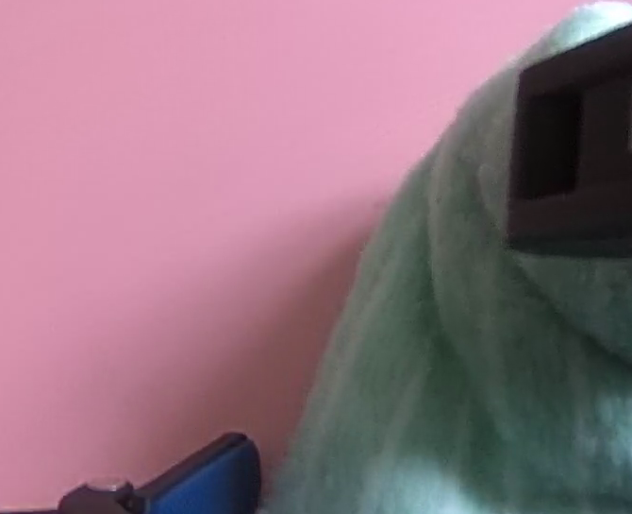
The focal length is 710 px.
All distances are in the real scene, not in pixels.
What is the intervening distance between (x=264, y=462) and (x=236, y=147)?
0.09 metres

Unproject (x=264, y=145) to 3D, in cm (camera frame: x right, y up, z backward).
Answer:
(-1.5, 3.1, -19.6)

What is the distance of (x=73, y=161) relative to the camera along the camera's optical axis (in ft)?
0.70

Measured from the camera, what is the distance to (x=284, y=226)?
0.599 feet

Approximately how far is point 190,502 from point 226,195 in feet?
0.31

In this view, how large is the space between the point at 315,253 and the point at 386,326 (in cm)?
6.0

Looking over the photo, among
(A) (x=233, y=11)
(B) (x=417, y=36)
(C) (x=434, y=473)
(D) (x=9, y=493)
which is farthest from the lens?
(A) (x=233, y=11)

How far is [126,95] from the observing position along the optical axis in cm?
21.8

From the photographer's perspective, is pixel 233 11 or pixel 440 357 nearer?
pixel 440 357

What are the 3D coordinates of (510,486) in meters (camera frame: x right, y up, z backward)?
(0.031, -0.038, -0.108)

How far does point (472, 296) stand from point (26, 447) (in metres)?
0.13

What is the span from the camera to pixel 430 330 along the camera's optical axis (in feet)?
0.38

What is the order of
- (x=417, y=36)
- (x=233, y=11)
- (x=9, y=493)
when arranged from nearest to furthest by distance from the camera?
1. (x=9, y=493)
2. (x=417, y=36)
3. (x=233, y=11)

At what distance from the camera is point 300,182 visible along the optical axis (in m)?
0.19

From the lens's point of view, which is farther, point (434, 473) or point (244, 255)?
point (244, 255)

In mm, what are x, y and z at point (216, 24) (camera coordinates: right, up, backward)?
(-35, 76, -224)

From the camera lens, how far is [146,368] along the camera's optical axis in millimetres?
174

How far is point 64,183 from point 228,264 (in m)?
0.07

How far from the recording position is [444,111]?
0.614 feet

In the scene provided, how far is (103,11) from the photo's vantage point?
242mm

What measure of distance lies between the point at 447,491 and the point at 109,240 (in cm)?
12.5

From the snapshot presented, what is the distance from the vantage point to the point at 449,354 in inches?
4.45

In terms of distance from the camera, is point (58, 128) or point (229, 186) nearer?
point (229, 186)
